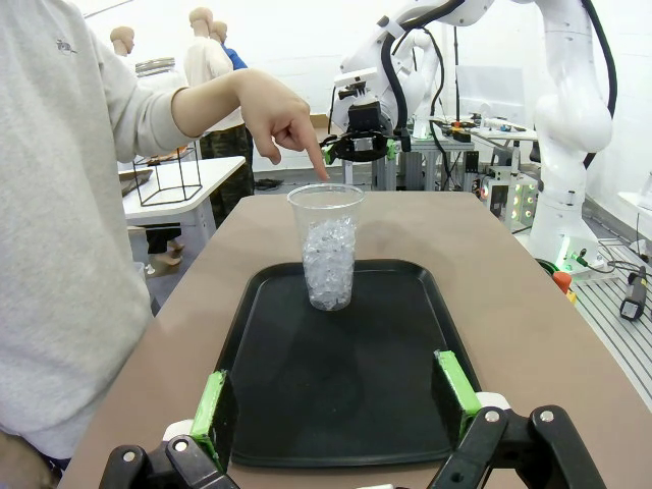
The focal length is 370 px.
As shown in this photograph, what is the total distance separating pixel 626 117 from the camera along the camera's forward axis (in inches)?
86.76

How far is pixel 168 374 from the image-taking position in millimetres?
375

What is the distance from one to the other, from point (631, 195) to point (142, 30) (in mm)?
4484

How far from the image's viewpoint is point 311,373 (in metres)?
0.38

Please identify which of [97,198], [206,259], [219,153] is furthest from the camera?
[219,153]

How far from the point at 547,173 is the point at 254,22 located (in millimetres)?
3592

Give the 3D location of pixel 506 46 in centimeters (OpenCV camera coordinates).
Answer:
(182.5, -230.0, 310.8)

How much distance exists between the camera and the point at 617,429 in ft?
0.87

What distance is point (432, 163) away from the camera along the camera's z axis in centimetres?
248.6

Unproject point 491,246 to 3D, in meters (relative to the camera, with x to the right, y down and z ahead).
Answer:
(0.287, -0.034, 0.627)

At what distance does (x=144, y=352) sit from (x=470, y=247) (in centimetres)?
54.3

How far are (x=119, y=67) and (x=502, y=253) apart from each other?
0.68 meters

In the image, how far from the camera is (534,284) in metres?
0.51

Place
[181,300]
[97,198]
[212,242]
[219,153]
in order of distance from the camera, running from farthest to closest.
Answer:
1. [219,153]
2. [212,242]
3. [181,300]
4. [97,198]

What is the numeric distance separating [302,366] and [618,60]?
3426 mm

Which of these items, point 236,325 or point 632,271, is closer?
point 236,325

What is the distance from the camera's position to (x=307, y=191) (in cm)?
45.1

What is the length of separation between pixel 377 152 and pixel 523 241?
56.5 centimetres

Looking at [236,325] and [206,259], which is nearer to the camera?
[236,325]

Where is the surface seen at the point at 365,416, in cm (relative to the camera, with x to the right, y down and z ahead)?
(3.0, 14.3, 32.6)

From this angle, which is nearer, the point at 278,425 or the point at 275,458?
the point at 275,458

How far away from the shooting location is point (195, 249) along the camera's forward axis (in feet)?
8.51

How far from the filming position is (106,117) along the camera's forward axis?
1.267ft
